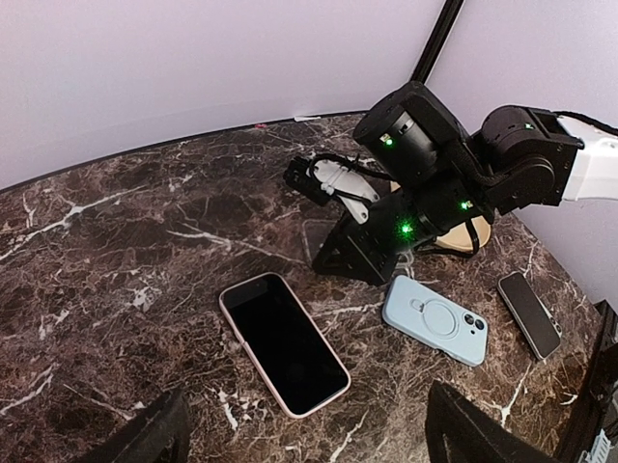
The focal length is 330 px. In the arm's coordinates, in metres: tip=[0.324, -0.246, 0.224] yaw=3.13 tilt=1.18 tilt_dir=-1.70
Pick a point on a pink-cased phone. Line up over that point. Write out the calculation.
Pink-cased phone: pixel (288, 412)
Going straight down, the gripper lands at: (243, 454)
Offset right in the picture ≈ 0.038 m
Offset up in the picture ≈ 0.041 m
Picture right, in the arm's axes = (cos(yaw), sin(yaw)) = (cos(3.13), sin(3.13)) = (-1.000, 0.012)
Picture up, in the arm's axes = (-sin(yaw), cos(yaw)) = (-0.012, -1.000)
Move = offset right * picture right + offset up * picture up = 0.038 * (-1.000, 0.012) + 0.041 * (-0.012, -1.000) = (-0.038, -0.041) m
Goal = tip + move = (0.324, -0.246) + (-0.038, -0.041) = (0.286, -0.287) m
Length of the move = sqrt((-0.038)^2 + (-0.041)^2) = 0.056 m
Lined up to begin with (within 0.02 m)? 0.056 >= 0.02, so no
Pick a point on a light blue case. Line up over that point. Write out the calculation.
Light blue case: pixel (417, 311)
Going straight down, the gripper lands at: (243, 454)
Offset right in the picture ≈ 0.194 m
Offset up in the picture ≈ 0.164 m
Picture right, in the arm's axes = (cos(yaw), sin(yaw)) = (cos(3.13), sin(3.13)) = (-1.000, 0.012)
Picture up, in the arm's axes = (-sin(yaw), cos(yaw)) = (-0.012, -1.000)
Move = offset right * picture right + offset up * picture up = 0.194 * (-1.000, 0.012) + 0.164 * (-0.012, -1.000) = (-0.196, -0.162) m
Goal = tip + move = (0.324, -0.246) + (-0.196, -0.162) = (0.128, -0.408) m
Length of the move = sqrt((-0.196)^2 + (-0.162)^2) = 0.254 m
Lined up to begin with (within 0.02 m)? 0.254 >= 0.02, so no
